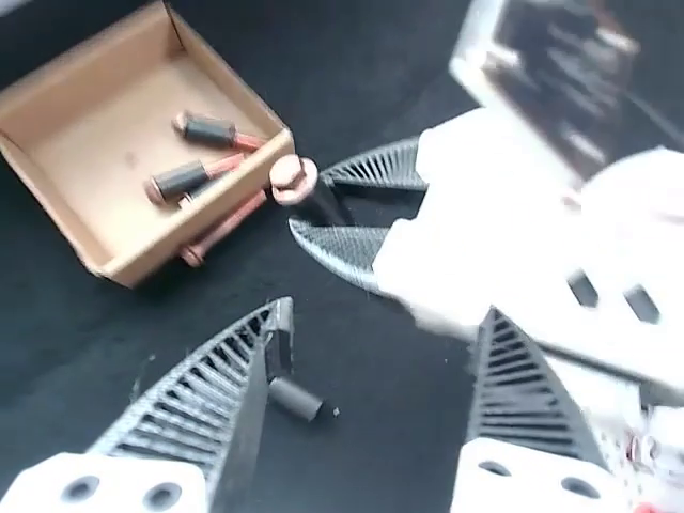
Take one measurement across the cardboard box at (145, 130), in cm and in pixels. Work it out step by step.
Real size: about 16.8 cm
Edge pixels: (44, 206), (229, 68)
Size in pixels = sqrt((229 - 44)^2 + (206 - 68)^2) = 231 px
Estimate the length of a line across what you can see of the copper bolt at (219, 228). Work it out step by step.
Real size: about 6.8 cm
Edge pixels: (186, 262), (250, 197)
Size in pixels = sqrt((250 - 186)^2 + (262 - 197)^2) = 91 px
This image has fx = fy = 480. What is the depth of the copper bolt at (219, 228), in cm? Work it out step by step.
Distance = focal length * real size / size in pixels = 480 * 6.8 / 91 = 35.9 cm
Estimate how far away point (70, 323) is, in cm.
33.9
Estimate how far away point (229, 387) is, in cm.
9.9
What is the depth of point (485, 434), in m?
0.085
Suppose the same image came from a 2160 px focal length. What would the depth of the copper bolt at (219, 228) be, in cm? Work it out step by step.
Distance = focal length * real size / size in pixels = 2160 * 6.8 / 91 = 161.4 cm
